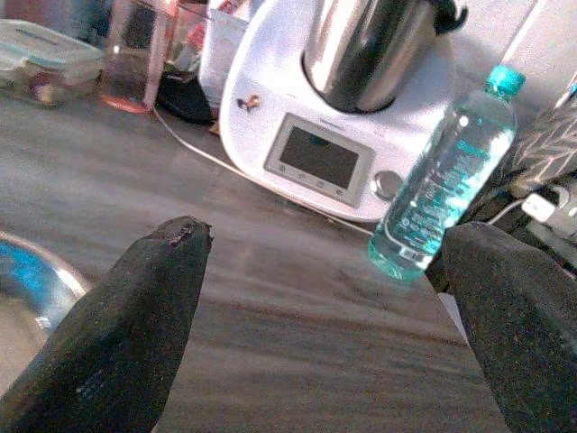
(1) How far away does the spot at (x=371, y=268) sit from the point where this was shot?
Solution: about 398 millimetres
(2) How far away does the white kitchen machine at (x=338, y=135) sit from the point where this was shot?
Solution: about 466 millimetres
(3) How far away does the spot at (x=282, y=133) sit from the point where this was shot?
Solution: about 452 millimetres
